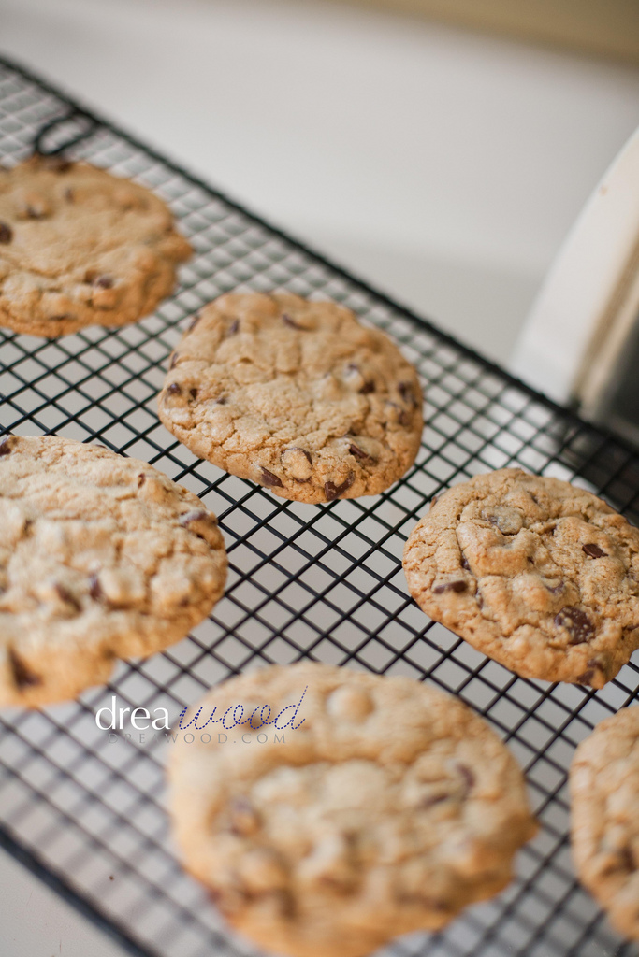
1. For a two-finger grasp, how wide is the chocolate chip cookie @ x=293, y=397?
To grasp the chocolate chip cookie @ x=293, y=397, the gripper must open about 83 mm.
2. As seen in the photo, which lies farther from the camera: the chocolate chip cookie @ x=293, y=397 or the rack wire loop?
Between the chocolate chip cookie @ x=293, y=397 and the rack wire loop, the more distant from the lens is the rack wire loop.
